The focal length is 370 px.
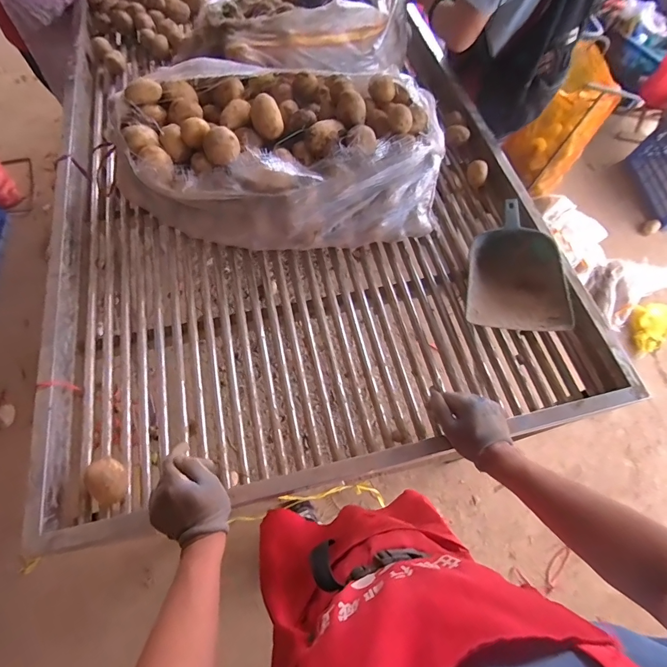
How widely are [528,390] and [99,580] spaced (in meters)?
1.46

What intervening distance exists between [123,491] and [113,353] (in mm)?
255

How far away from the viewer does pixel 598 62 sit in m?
1.44

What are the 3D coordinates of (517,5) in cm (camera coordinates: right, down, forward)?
(41.4, -74.0, 84.0)

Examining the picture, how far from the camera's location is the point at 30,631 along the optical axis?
1210 mm

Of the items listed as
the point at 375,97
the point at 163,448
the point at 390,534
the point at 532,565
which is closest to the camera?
the point at 390,534

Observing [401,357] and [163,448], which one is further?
[401,357]

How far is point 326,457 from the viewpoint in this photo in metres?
1.44

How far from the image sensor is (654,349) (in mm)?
1780

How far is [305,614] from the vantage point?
1.635ft

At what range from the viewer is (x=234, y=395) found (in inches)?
26.35

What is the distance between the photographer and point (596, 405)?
632mm

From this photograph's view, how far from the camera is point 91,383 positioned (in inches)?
26.17

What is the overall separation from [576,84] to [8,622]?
294.2 centimetres

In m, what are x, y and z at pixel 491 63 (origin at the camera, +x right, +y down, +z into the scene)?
(0.404, -0.691, 0.955)

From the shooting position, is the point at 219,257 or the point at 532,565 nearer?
the point at 219,257

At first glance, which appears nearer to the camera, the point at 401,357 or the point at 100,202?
the point at 401,357

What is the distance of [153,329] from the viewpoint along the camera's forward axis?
2.356 ft

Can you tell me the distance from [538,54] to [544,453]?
139.5 centimetres

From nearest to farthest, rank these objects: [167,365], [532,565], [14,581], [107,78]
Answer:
[167,365]
[107,78]
[14,581]
[532,565]

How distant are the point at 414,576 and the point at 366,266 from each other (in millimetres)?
574

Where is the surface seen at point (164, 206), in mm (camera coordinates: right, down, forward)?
(-342, -257, 755)

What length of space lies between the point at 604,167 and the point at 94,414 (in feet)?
8.78
